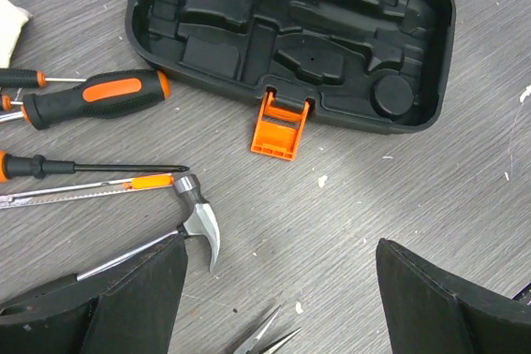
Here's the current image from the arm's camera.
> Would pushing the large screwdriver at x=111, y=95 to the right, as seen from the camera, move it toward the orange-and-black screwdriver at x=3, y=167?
No
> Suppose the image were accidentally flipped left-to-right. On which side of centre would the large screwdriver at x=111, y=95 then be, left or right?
Right
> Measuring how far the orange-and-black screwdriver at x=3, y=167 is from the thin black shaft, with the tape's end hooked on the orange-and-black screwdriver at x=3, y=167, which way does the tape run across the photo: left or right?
Right
